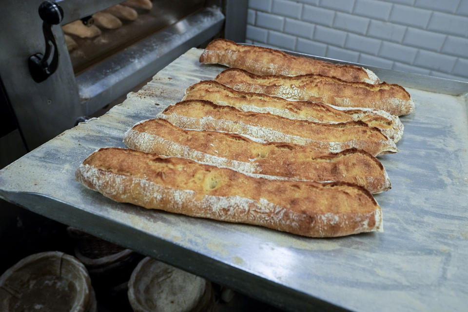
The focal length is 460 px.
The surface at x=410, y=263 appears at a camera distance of 0.697m.
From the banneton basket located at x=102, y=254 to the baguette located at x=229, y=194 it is 0.546m.
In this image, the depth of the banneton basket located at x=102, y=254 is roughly 1.142m.
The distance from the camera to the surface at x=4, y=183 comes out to 0.766m.
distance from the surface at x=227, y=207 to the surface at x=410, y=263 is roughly 0.290m
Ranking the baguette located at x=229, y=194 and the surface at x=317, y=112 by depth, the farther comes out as the surface at x=317, y=112.
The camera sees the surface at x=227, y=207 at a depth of 0.732m.
